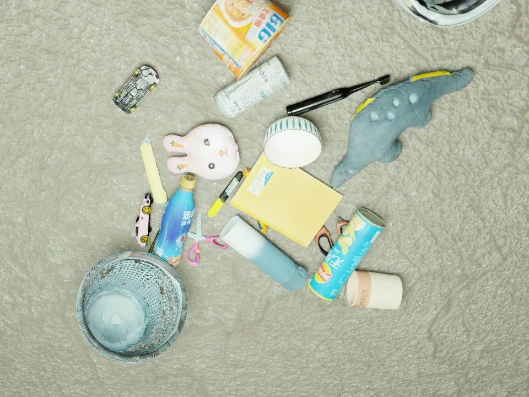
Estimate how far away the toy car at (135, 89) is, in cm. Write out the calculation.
Endpoints: (154, 69), (118, 107)
Real span ≈ 10.3 cm
Span in the image = √((154 - 118)² + (107 - 69)²) = 52 px
Focal length ≈ 510 px
Distance = focal length × real span / span in the image = 510 × 10.3 / 52 = 101.0 cm
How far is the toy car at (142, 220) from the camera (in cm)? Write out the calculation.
Endpoints: (145, 193), (142, 247)
Real span ≈ 11.7 cm
Span in the image = √((145 - 142)² + (247 - 193)²) = 54 px
Distance = focal length × real span / span in the image = 510 × 11.7 / 54 = 110.5 cm
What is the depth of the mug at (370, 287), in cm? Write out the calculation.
Endpoints: (346, 287), (402, 293)
Real span ≈ 13.2 cm
Span in the image = √((402 - 346)² + (293 - 287)²) = 56 px
Distance = focal length × real span / span in the image = 510 × 13.2 / 56 = 120.2 cm
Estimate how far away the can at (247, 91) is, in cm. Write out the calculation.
Endpoints: (219, 108), (284, 68)
Real span ≈ 15.0 cm
Span in the image = √((284 - 219)² + (108 - 68)²) = 76 px
Distance = focal length × real span / span in the image = 510 × 15.0 / 76 = 100.7 cm
